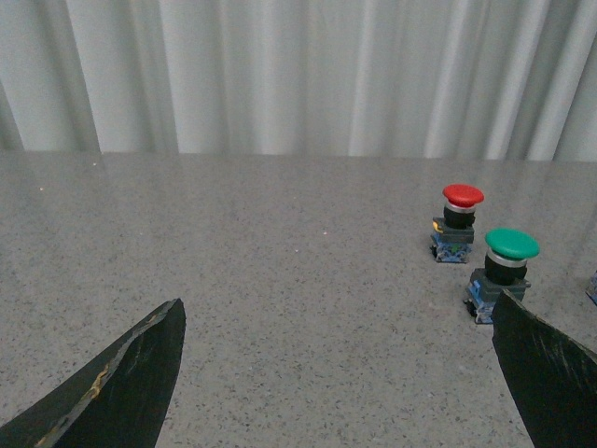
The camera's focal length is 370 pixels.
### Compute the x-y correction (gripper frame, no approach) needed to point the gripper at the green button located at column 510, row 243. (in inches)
The in-plane displacement from the gripper axis to the green button located at column 510, row 243 amounts to 6.1 inches right and 3.3 inches down.

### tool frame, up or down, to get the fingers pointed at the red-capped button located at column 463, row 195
In the gripper's own frame, pointing straight at the red-capped button located at column 463, row 195 requires the gripper to move down.

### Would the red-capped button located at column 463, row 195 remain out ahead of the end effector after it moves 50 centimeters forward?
no

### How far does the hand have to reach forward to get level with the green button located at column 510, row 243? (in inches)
Still 6.5 inches.

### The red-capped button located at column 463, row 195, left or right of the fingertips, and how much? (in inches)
Roughly 5.9 inches right for the red-capped button located at column 463, row 195.

